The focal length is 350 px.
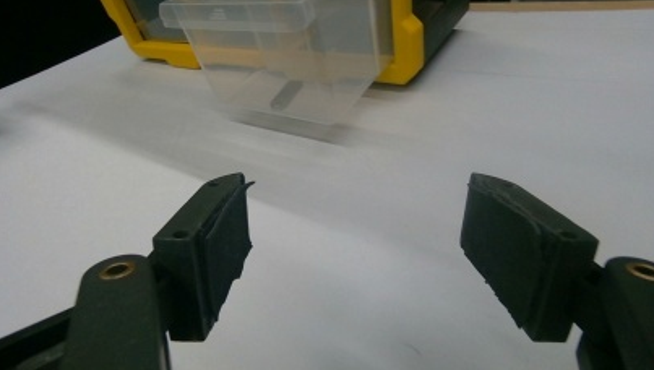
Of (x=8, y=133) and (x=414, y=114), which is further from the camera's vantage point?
(x=8, y=133)

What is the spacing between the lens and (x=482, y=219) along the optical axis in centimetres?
9.2

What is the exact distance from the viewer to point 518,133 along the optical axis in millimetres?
229

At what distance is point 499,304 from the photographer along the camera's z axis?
148 mm

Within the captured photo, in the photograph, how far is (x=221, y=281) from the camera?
0.267ft

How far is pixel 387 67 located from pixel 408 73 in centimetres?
1.7

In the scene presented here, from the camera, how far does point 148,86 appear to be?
15.69 inches

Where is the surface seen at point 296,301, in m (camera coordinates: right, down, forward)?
(-0.014, 0.054, 0.165)

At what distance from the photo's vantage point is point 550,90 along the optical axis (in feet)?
0.85

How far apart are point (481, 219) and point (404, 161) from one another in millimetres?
136

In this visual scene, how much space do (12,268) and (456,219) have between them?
0.26 m

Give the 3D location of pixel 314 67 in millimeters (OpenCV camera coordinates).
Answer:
(-7, -68, 205)

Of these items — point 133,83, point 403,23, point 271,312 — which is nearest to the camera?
point 271,312

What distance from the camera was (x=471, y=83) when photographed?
0.936ft

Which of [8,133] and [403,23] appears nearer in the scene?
[403,23]

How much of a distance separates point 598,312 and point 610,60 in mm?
299

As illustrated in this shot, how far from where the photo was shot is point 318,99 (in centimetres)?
22.2

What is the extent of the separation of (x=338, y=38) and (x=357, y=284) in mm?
141

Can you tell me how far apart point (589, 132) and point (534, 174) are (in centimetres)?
5.6

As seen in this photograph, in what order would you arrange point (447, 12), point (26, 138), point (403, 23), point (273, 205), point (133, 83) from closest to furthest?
point (273, 205), point (403, 23), point (447, 12), point (26, 138), point (133, 83)

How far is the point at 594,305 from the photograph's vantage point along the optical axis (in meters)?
0.07

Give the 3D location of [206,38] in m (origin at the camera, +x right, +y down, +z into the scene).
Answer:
(-0.080, -0.098, 0.235)

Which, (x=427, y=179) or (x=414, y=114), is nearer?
(x=427, y=179)
